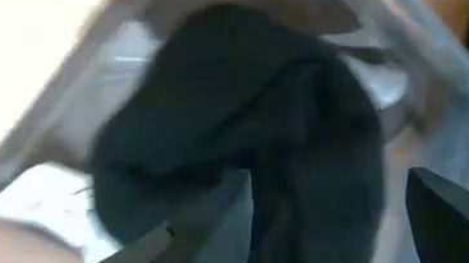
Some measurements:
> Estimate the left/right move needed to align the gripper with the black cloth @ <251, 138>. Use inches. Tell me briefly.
Just about 1.0 in to the left.
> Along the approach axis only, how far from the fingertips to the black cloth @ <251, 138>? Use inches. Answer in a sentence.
That'd be 1.4 in.
